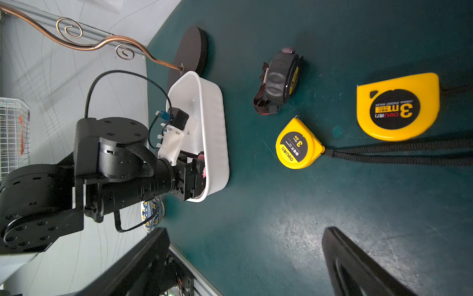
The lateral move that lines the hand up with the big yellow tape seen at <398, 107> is 14.4 cm right.
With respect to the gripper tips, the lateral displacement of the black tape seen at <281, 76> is 4.8 cm right.
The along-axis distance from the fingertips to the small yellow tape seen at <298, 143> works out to 13.6 cm.
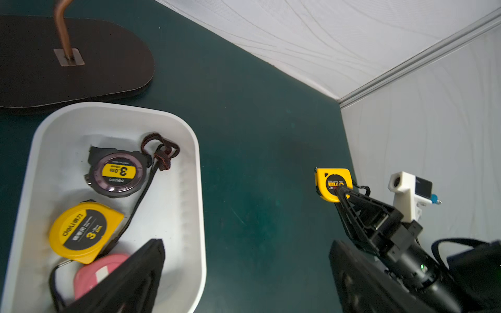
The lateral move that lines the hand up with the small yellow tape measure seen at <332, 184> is 14.2 cm right.
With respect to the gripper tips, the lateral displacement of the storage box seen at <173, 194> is 11.8 cm left.
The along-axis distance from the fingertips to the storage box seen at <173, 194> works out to 15.8 cm.
